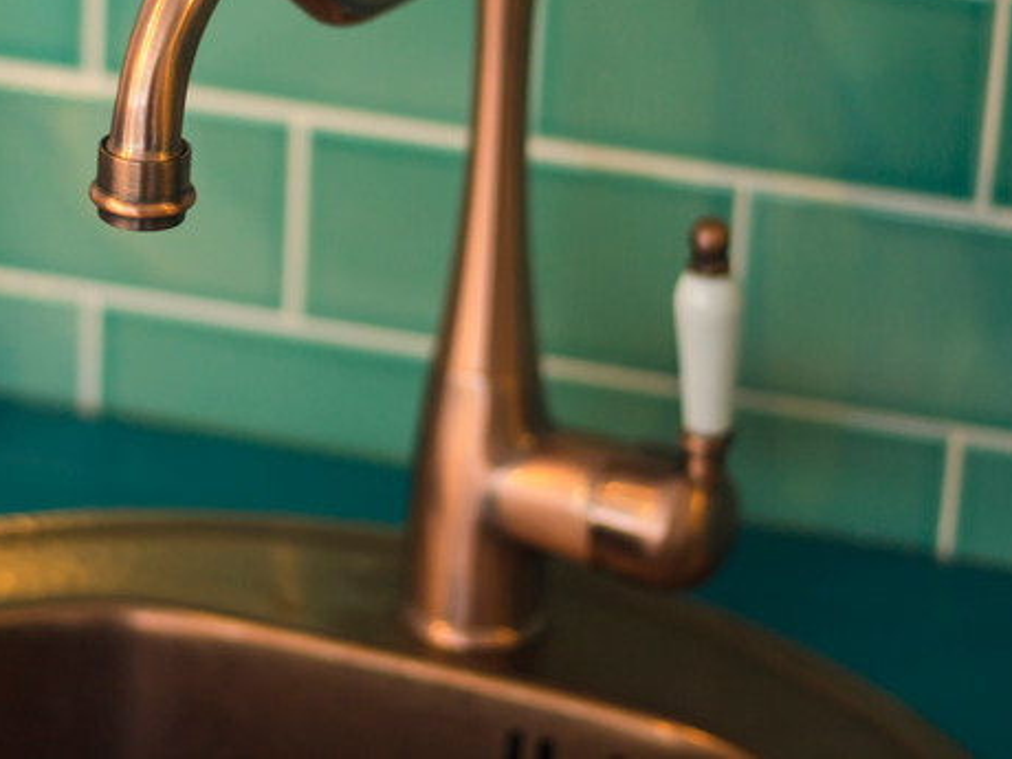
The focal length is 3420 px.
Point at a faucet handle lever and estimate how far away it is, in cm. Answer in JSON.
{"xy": [707, 335], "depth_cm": 101.8}
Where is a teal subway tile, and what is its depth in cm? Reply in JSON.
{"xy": [766, 69], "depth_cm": 112.1}
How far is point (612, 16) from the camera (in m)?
1.132
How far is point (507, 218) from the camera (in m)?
1.038
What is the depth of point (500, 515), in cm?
104.9
